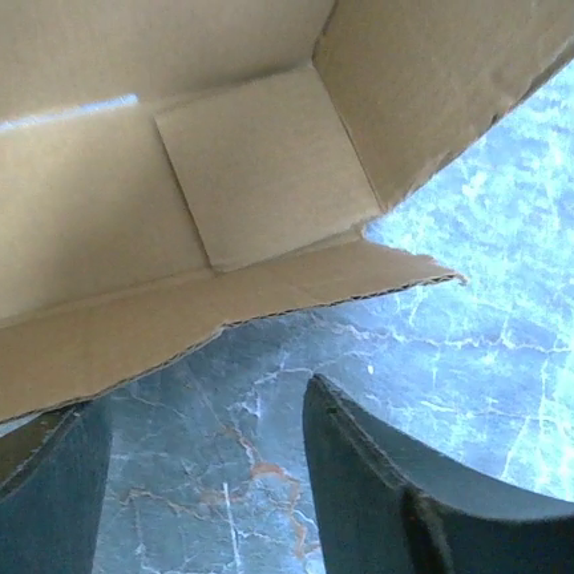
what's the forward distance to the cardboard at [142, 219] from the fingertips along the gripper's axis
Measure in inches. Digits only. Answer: 2.2
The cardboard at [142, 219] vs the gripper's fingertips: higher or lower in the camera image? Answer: higher
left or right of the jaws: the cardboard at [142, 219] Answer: left
